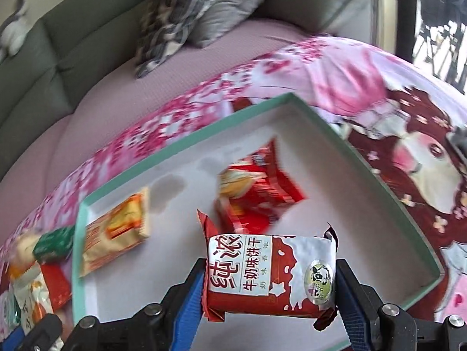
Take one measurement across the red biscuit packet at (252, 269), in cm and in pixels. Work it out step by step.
Physical size ~ 5.9 cm
Edges: (206, 266), (334, 276)
Size in pixels = sqrt((334 - 206)**2 + (276 - 266)**2) = 128 px
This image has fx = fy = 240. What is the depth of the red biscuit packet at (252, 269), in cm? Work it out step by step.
Distance from the camera = focal length * physical size / size in pixels = 240 * 5.9 / 128 = 11.1 cm
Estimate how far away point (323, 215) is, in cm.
18.6
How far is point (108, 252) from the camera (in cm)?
18.3
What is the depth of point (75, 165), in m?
0.352
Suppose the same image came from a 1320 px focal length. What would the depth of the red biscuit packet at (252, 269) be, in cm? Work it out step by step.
Distance from the camera = focal length * physical size / size in pixels = 1320 * 5.9 / 128 = 60.8 cm
